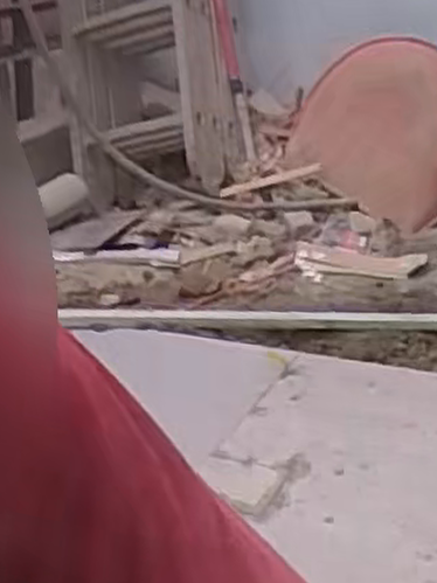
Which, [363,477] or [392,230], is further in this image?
[392,230]

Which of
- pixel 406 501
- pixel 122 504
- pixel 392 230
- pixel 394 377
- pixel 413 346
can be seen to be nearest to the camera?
pixel 122 504

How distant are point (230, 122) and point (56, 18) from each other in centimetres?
41.9

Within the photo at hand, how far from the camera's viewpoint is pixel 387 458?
107.6 cm

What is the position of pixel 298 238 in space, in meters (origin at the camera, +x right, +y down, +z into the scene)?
(0.160, -0.104, 1.820)

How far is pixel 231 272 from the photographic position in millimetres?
1659

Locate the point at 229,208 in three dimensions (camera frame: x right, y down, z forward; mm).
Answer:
(24, -166, 1849)

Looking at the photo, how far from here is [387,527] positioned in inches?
37.69

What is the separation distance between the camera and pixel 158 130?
6.152 ft

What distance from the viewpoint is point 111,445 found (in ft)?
0.622

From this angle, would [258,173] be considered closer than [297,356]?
No

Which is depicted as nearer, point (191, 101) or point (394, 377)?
point (394, 377)

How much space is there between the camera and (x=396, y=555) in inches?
36.10

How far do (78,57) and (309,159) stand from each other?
51.5cm

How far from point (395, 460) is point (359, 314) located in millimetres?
405

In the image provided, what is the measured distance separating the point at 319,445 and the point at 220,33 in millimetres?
999

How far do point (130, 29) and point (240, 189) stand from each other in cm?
37.5

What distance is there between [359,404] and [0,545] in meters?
1.063

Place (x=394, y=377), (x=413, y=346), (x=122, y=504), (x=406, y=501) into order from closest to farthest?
1. (x=122, y=504)
2. (x=406, y=501)
3. (x=394, y=377)
4. (x=413, y=346)

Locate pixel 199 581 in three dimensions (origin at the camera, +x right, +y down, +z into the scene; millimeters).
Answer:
(-4, 66, 206)

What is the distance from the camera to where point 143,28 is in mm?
1828

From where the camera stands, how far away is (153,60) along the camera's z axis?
192.9 centimetres

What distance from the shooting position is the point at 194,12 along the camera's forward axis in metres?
1.739
